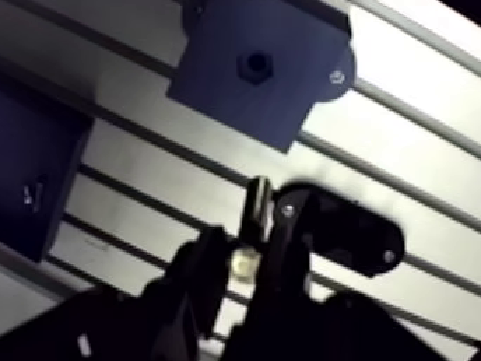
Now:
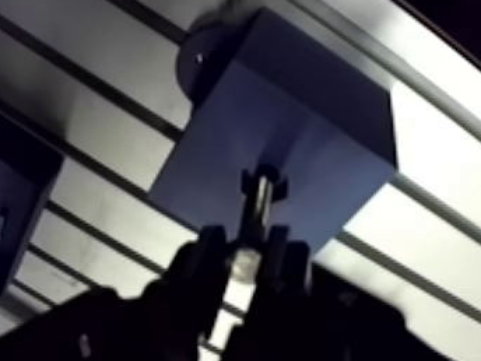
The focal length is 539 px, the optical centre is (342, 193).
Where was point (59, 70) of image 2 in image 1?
[88, 41]
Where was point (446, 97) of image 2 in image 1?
[395, 16]
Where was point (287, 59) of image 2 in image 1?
out of view
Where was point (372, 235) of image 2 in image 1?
[358, 147]
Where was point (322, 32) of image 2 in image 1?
out of view
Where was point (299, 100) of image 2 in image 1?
out of view
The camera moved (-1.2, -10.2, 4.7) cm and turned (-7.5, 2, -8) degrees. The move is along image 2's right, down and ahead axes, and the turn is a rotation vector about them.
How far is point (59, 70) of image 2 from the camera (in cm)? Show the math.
In image 1: (88, 41)
Lens distortion: too large to triangulate
Estimated depth ≈ 25.6 cm
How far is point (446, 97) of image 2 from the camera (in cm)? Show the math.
In image 1: (395, 16)
Lens distortion: too large to triangulate
Estimated depth ≈ 26.9 cm
